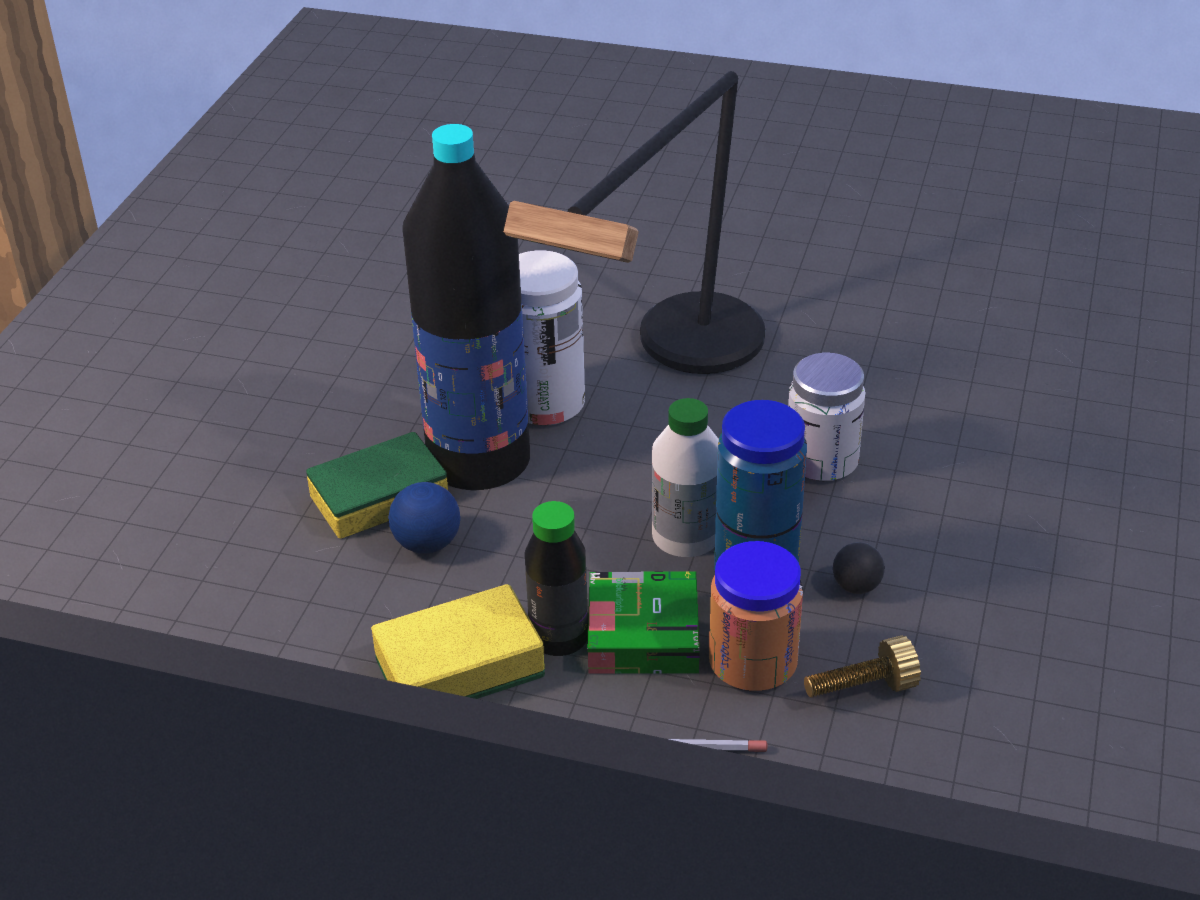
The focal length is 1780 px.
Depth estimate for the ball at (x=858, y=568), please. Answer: 1.35 meters
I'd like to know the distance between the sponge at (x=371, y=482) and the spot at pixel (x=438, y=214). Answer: 0.24 meters
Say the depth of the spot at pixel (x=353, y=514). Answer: 1.43 meters
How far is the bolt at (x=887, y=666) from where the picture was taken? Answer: 1.29 meters
